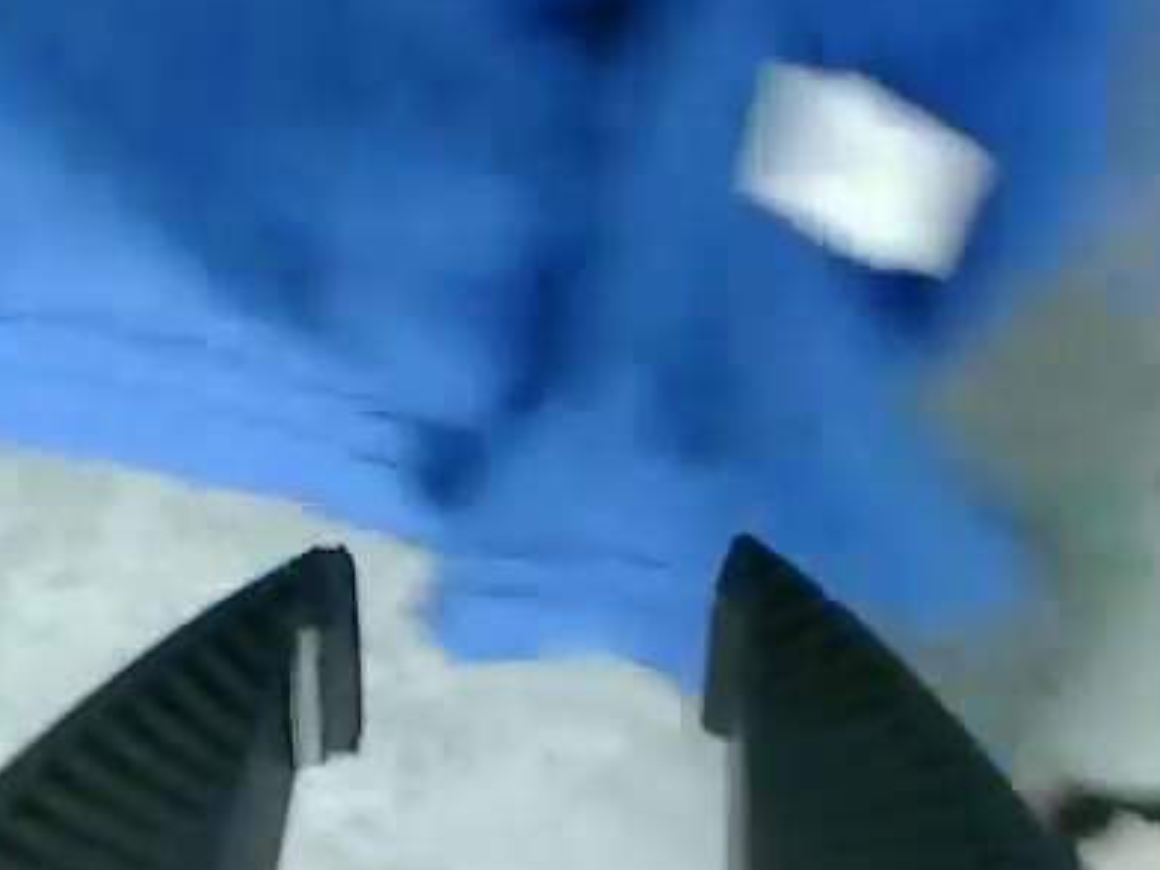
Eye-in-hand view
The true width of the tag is 19 mm.
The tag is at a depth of 161 mm.
